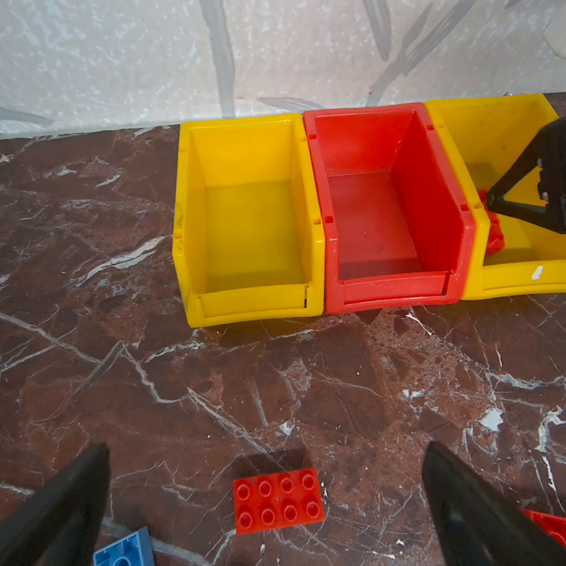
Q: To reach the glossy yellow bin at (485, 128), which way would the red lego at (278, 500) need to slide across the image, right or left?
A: Right.
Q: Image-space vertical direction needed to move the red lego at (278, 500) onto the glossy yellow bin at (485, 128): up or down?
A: Up.
